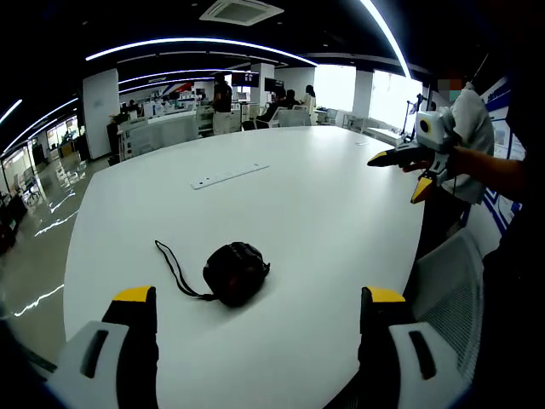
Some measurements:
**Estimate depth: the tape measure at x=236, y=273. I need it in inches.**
8.4 in

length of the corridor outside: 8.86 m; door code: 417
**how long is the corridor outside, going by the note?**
the note says the corridor outside is 8.86 m long.

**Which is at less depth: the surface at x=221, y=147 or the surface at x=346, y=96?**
The surface at x=221, y=147

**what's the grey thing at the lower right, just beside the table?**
it's a grey chair.

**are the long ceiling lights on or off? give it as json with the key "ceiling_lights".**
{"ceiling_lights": "on"}

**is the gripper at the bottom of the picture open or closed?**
it's open

